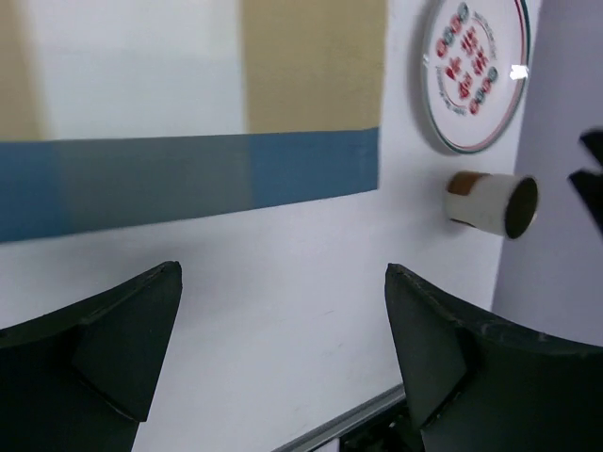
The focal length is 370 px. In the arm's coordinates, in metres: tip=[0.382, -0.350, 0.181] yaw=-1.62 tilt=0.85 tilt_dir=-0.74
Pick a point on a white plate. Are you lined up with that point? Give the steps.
White plate: at (476, 52)
Where the gripper would land if it went straight down: (160, 204)
Gap right in the image ≈ 0.376 m
Gap up in the image ≈ 0.144 m
Image right, in the arm's axes = (cos(yaw), sin(yaw)) = (cos(-1.62), sin(-1.62)) = (-0.049, -0.999)
Image up, in the arm's axes = (-sin(yaw), cos(yaw)) = (0.999, -0.049)
Move = gap right × image right + gap up × image up = 0.376 × (-0.049, -0.999) + 0.144 × (0.999, -0.049) = (0.125, -0.383) m
Goal = tip + move = (0.382, -0.350) + (0.125, -0.383) = (0.507, -0.733) m
Distance to move = √(0.125² + (-0.383)²) = 0.403 m
Lined up (within 0.02 m)? 0.403 ≥ 0.02, so no
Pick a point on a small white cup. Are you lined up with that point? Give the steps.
Small white cup: at (497, 204)
Where the gripper would land if it went straight down: (160, 204)
Gap right in the image ≈ 0.342 m
Gap up in the image ≈ -0.026 m
Image right, in the arm's axes = (cos(yaw), sin(yaw)) = (cos(-1.62), sin(-1.62)) = (-0.049, -0.999)
Image up, in the arm's axes = (-sin(yaw), cos(yaw)) = (0.999, -0.049)
Move = gap right × image right + gap up × image up = 0.342 × (-0.049, -0.999) + (-0.026) × (0.999, -0.049) = (-0.043, -0.340) m
Goal = tip + move = (0.382, -0.350) + (-0.043, -0.340) = (0.339, -0.690) m
Distance to move = √((-0.043)² + (-0.340)²) = 0.343 m
Lined up (within 0.02 m)? 0.343 ≥ 0.02, so no
